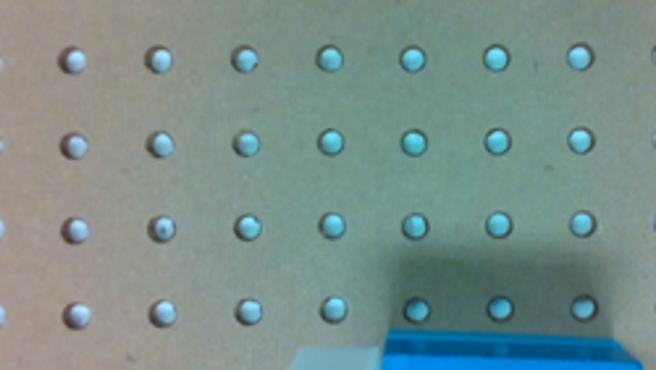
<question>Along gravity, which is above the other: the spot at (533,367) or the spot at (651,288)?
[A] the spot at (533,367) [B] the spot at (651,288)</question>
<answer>A</answer>
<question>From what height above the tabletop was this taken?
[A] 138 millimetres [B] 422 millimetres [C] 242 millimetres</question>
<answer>C</answer>
